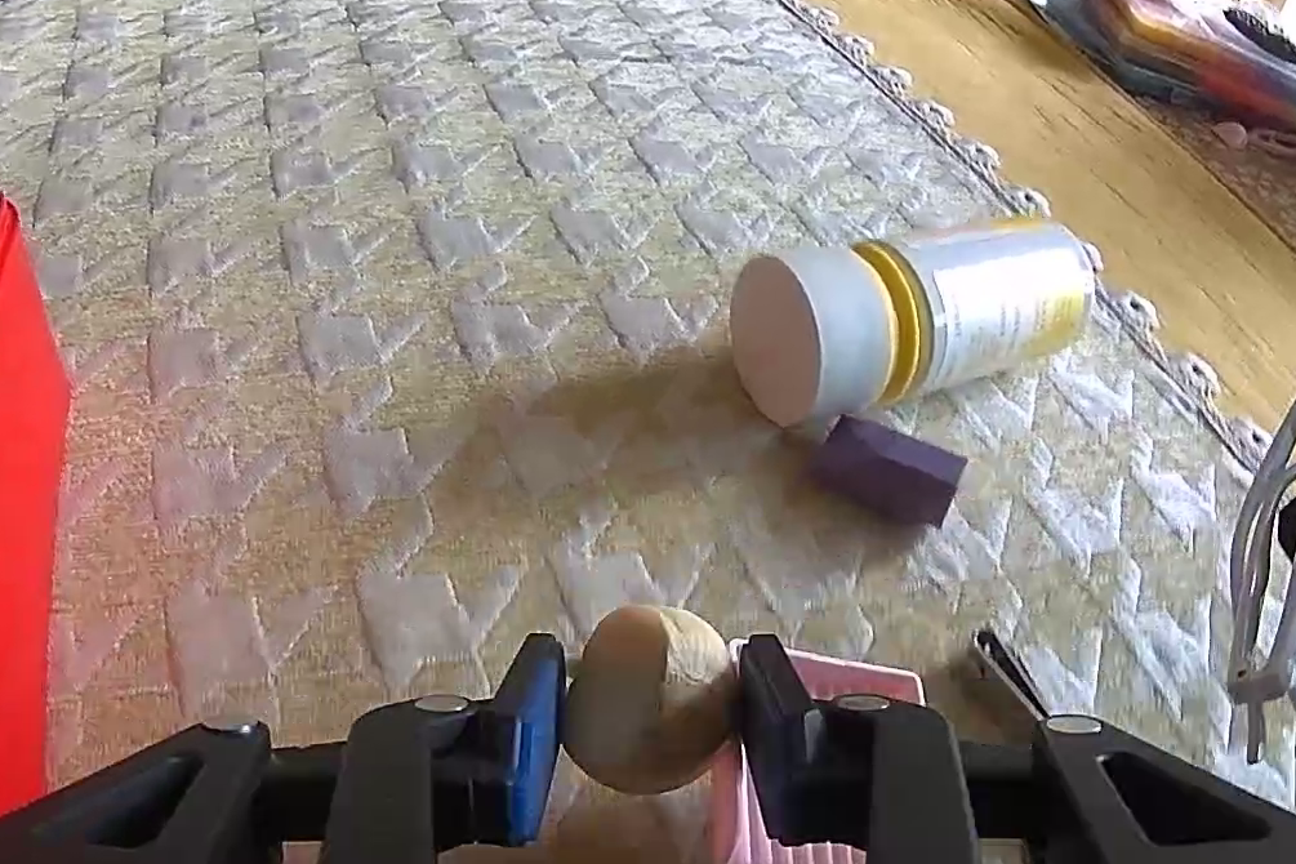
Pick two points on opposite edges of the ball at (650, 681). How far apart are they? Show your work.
Physical size ≈ 2.9 cm
Endpoints: (639, 794), (658, 608)
Size in pixels = √((658 − 639)² + (794 − 608)²) = 187 px
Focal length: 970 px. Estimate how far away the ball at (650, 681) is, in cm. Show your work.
Depth = focal length × physical size ÷ size in pixels = 970 × 2.9 ÷ 187 = 15.0 cm
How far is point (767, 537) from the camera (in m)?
0.232
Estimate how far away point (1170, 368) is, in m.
0.309
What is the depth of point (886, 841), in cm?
7.3
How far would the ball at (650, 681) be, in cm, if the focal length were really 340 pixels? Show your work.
Depth = focal length × physical size ÷ size in pixels = 340 × 2.9 ÷ 187 = 5.3 cm
